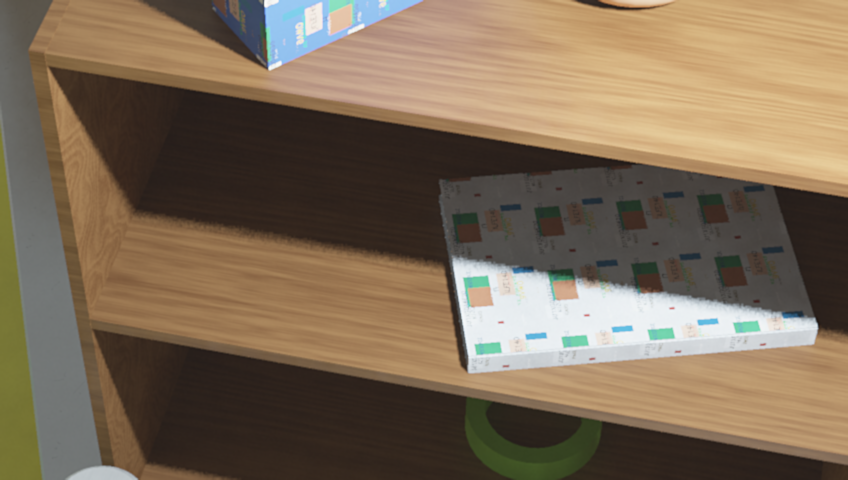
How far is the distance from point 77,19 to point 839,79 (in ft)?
1.414

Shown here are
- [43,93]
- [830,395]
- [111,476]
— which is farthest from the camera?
[111,476]

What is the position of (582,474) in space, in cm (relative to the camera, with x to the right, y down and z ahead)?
(11.9, 17.6, 152.4)

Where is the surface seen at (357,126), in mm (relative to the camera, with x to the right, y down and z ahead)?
(-47, -80, 1433)

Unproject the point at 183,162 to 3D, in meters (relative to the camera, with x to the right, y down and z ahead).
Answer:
(-0.167, -0.054, 1.408)

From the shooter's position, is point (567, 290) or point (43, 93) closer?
point (43, 93)

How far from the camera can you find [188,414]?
1.555 metres

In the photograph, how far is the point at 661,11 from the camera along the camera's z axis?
116.9 cm

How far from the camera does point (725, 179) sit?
138.2 cm

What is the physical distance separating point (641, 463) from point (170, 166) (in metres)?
0.423

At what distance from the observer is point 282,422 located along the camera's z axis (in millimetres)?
1552

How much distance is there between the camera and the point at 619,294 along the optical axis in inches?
51.69

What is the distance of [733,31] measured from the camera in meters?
1.159

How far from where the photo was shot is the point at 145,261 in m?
1.347

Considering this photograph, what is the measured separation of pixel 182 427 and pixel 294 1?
0.530m

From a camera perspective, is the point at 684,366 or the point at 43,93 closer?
the point at 43,93

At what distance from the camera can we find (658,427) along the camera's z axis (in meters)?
1.271

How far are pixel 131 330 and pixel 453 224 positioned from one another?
0.731ft

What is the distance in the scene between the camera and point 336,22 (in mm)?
1138

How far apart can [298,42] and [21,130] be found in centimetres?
69.6

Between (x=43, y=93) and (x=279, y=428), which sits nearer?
(x=43, y=93)

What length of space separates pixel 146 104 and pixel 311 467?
325 millimetres

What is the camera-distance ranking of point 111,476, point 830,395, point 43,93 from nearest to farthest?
point 43,93 → point 830,395 → point 111,476
